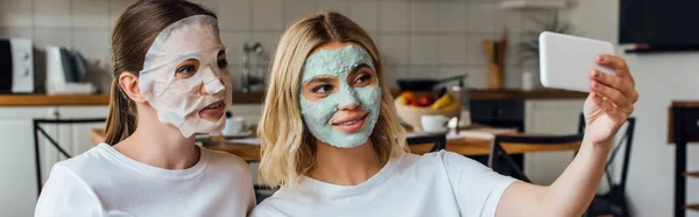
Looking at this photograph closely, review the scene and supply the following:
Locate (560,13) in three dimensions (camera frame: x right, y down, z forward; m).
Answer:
(1.41, -0.63, 5.57)

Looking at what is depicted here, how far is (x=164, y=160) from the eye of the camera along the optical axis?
151 cm

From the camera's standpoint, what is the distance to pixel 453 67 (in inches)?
215

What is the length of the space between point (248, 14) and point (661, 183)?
8.27 feet

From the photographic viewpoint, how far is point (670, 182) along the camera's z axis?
4.46m

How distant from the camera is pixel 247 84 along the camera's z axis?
484 centimetres

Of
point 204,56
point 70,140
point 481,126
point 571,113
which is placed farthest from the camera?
point 571,113

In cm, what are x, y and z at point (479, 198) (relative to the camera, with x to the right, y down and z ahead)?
(23, 16, 151)

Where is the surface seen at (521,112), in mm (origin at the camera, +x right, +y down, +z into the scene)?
(967, 23, 4711)

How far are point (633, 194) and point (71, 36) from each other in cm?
328

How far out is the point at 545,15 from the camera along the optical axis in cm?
558

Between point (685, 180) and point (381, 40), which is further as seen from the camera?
point (381, 40)

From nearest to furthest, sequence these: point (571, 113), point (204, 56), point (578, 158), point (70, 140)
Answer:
point (578, 158) < point (204, 56) < point (70, 140) < point (571, 113)

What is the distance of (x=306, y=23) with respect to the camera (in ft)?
5.21

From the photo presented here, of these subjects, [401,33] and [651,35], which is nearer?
[651,35]

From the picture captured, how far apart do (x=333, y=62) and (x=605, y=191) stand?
3.95m

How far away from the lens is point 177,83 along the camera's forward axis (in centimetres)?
154

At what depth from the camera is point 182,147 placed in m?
1.54

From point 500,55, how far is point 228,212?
4.14 metres

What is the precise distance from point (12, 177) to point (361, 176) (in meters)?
3.11

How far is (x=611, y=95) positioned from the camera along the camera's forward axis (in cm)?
112

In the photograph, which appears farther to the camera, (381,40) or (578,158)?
(381,40)

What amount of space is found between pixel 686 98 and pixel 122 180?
3.55 meters
